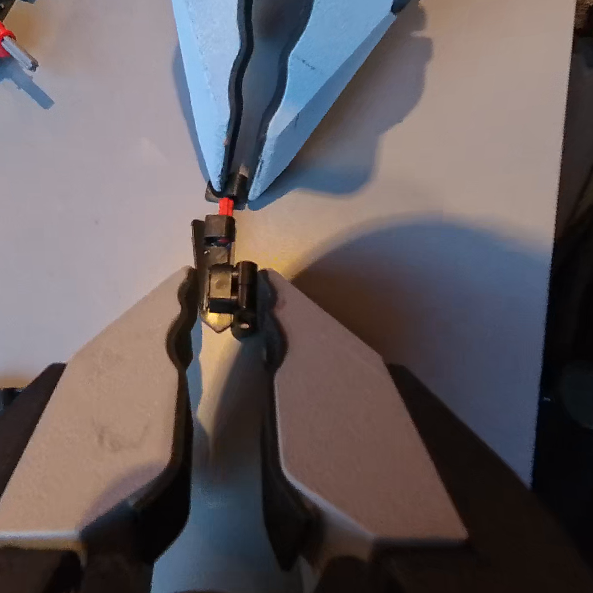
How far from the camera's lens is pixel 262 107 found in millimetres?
175

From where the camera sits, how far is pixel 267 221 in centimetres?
16.2

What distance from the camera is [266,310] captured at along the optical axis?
11.7 centimetres

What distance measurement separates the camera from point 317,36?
5.15 inches

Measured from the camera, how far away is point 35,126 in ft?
0.537

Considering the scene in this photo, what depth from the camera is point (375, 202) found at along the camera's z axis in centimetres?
16.8
